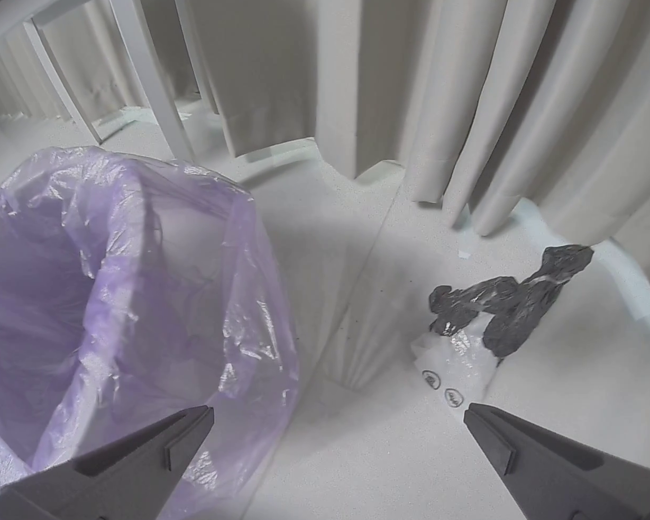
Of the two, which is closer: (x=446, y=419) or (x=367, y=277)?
(x=446, y=419)

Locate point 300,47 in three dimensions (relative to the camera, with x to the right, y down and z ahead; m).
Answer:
(-0.038, -0.306, 0.340)

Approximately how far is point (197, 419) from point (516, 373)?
35.1 cm

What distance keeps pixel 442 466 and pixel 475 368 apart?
0.372 feet

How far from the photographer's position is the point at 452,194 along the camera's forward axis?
0.32m

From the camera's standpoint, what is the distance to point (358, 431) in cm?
25.9

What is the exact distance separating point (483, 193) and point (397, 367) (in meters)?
0.23

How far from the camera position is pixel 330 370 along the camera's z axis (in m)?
0.30

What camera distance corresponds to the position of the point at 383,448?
0.25 metres

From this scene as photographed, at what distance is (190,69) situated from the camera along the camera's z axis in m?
0.57

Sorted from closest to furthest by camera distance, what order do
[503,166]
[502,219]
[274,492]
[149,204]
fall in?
1. [149,204]
2. [274,492]
3. [503,166]
4. [502,219]

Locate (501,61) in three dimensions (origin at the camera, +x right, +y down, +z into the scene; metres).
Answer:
(0.151, -0.175, 0.181)

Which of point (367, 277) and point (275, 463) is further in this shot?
point (367, 277)

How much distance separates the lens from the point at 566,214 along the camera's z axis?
313 mm

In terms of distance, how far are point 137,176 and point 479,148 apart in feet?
0.97

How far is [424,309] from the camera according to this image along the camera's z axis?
331 millimetres

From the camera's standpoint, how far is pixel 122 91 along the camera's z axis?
0.59 metres

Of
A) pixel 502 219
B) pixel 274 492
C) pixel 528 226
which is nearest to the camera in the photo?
pixel 274 492

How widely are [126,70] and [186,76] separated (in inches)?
6.61

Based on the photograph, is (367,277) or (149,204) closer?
(149,204)

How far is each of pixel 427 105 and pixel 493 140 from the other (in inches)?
3.32

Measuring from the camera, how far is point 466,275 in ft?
1.16

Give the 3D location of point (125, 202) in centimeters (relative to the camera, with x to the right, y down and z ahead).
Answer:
(-9.0, -2.7, 10.8)
